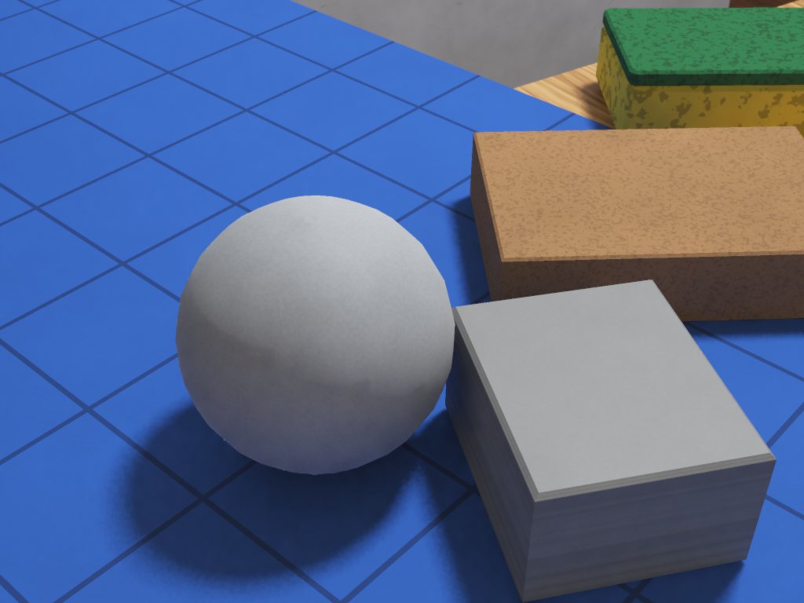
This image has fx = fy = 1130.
(1) how far between the block at (601,439) and the ball at (315,334)
In cm, please.
Solution: approximately 6.6 cm
(2) Between the box at (646,216) and the ball at (315,334), what's closest to the camera?
Solution: the ball
(3) Distance of the block at (601,439) from the lens, in cm?
Solution: approximately 24.3 cm
(4) what is distance between the spot at pixel (407,309) and the box at (646,216)
In cm, please.
Solution: approximately 11.2 cm
(5) Is the spot at pixel (407,309) located more distant from the camera compared to the spot at pixel (696,102)? Write 1 for yes and 0 for no.
Solution: 0
(6) Between the spot at pixel (575,426) and the spot at pixel (373,239), what's the distance, in cm?
Solution: approximately 6.1 cm
(7) What's the distance from my viewpoint to the spot at pixel (513,400), in cm?
Solution: approximately 25.2 cm
